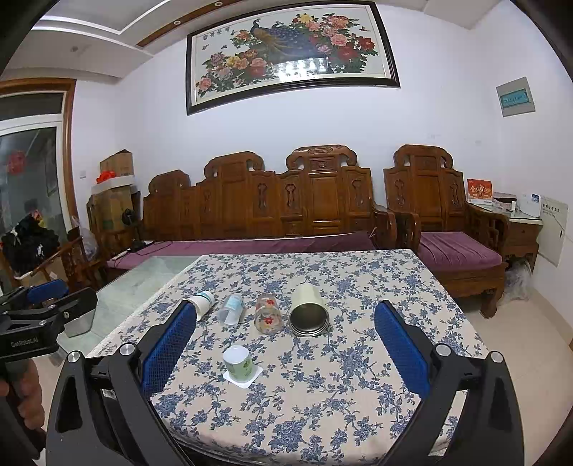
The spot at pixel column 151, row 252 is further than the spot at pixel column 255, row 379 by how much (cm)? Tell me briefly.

Roughly 118 centimetres.

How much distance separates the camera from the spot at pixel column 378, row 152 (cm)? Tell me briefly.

About 144 centimetres.

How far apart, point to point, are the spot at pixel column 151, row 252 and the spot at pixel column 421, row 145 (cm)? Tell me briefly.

Close to 228 centimetres.

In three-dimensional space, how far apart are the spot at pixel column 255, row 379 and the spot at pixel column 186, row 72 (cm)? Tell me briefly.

Roughly 236 centimetres in a straight line.

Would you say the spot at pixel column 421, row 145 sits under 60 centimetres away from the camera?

nope

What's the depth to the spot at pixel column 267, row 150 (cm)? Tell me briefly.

About 161 centimetres from the camera.

